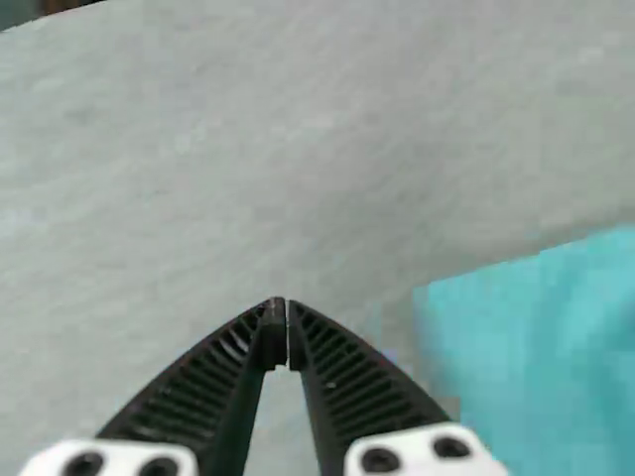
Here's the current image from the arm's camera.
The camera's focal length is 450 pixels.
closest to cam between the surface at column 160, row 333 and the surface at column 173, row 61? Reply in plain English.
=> The surface at column 160, row 333 is closer.
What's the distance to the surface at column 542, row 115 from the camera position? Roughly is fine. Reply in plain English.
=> 10 inches or so.
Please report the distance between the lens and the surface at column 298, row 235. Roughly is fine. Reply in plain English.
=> Looks like 9 inches.
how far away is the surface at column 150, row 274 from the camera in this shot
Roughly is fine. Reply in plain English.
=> The camera is 9 inches from the surface at column 150, row 274.
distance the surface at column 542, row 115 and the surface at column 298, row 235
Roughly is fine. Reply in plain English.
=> Somewhere around 6 inches.
